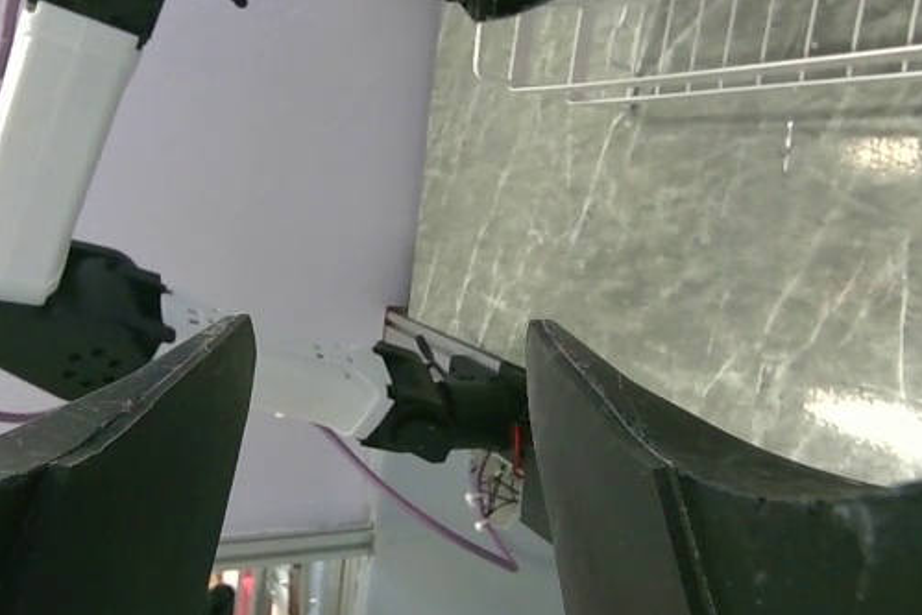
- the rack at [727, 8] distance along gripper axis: 35.1 cm
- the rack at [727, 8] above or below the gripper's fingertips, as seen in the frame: Above
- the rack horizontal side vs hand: Right
